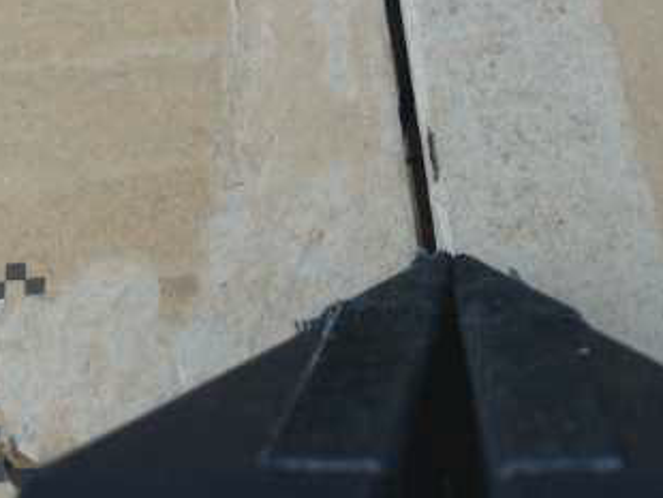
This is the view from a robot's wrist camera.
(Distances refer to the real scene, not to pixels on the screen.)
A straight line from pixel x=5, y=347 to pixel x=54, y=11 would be 50 mm long.
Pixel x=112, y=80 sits 181 mm from the camera.
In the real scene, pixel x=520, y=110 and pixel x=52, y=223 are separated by 59 mm, point to point.
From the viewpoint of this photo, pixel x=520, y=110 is 175 mm away.
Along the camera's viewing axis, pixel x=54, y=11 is 187 mm out.
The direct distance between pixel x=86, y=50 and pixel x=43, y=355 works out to 44 mm.
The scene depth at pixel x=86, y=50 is 184 mm.
